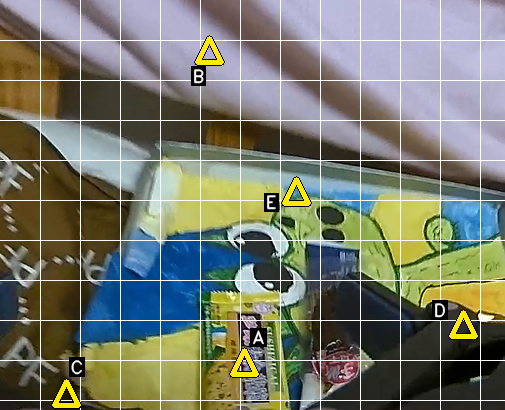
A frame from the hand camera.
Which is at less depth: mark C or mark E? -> mark C
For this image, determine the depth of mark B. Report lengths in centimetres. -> 39.3 cm
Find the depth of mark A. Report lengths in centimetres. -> 31.3 cm
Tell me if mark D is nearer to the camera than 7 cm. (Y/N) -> N
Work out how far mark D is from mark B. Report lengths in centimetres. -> 34.4 cm
